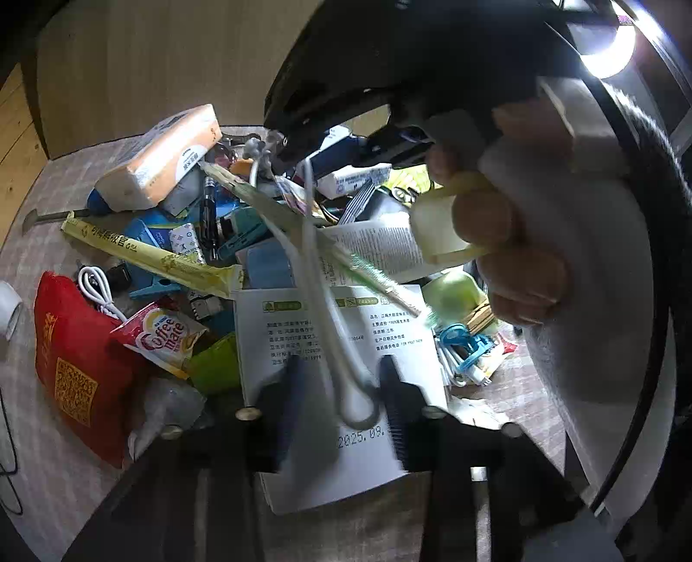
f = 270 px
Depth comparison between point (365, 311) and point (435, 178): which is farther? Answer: Point (365, 311)
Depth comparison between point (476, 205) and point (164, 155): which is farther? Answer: Point (164, 155)
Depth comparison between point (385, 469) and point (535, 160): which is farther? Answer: Point (385, 469)
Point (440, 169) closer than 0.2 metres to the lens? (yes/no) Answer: Yes
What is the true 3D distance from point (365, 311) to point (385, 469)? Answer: About 0.093 metres
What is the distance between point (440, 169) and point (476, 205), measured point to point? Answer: About 0.022 metres
